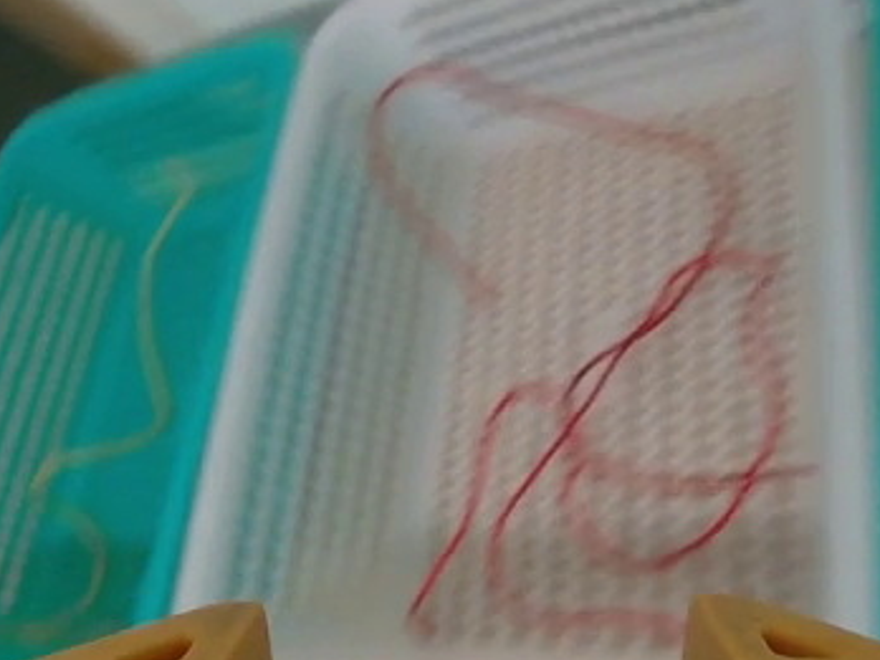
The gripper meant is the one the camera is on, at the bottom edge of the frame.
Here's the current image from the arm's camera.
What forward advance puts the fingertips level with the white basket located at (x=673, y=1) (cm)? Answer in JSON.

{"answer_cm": 40.2}

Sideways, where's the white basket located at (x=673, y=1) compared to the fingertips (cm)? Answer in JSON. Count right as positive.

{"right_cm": 8.9}

